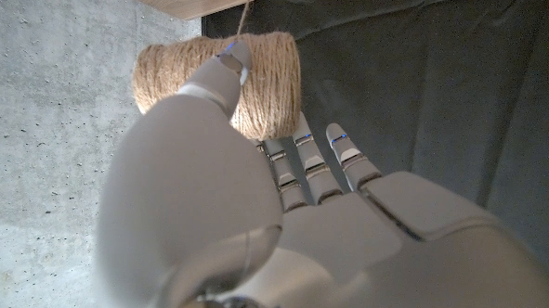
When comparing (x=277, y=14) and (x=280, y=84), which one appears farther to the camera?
(x=277, y=14)

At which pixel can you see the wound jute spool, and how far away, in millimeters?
(256, 88), 123 millimeters

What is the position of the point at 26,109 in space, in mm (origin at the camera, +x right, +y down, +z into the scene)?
(-619, -103, 505)

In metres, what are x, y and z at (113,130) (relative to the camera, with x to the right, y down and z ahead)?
(-0.518, -0.070, 0.657)

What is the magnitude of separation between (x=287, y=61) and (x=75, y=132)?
743 mm

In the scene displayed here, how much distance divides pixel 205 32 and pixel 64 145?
533mm

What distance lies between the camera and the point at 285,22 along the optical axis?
1.642ft

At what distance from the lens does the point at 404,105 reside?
0.343 metres

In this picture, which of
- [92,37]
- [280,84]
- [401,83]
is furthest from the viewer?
[92,37]

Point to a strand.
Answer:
(246, 5)

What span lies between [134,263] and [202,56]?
0.119m

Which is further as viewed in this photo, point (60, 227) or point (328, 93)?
point (60, 227)

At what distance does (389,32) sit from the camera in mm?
352

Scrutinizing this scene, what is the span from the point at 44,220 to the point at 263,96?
803 millimetres

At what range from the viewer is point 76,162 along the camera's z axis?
0.598 meters

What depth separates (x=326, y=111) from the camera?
0.443 meters

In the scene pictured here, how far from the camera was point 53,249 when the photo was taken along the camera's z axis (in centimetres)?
59.0

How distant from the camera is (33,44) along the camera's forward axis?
0.496 metres

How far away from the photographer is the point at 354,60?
1.291 ft
